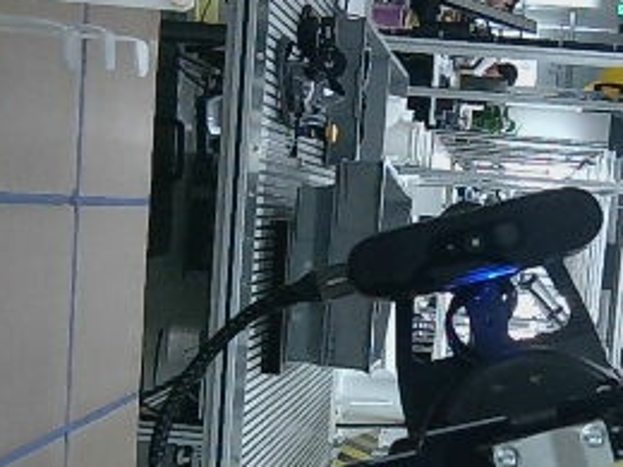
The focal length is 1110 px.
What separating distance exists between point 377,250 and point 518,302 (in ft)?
0.161

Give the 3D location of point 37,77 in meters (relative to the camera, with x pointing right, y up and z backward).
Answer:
(-0.248, 0.140, -1.063)

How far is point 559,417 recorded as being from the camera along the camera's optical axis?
29.5cm

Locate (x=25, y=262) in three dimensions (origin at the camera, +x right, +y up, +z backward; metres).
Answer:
(-0.262, -0.028, -1.064)

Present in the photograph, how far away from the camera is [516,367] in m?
0.327

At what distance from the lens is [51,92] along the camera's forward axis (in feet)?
3.594

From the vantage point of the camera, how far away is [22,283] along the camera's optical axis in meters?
1.061

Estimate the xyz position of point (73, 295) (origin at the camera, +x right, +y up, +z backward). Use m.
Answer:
(-0.244, -0.066, -1.181)

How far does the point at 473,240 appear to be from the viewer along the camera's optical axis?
14.05 inches

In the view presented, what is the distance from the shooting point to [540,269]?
36.9 centimetres

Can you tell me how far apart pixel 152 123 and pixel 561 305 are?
1084 millimetres

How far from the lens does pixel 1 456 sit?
103.7 centimetres

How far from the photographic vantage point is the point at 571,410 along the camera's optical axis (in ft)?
0.963

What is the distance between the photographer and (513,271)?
13.86 inches
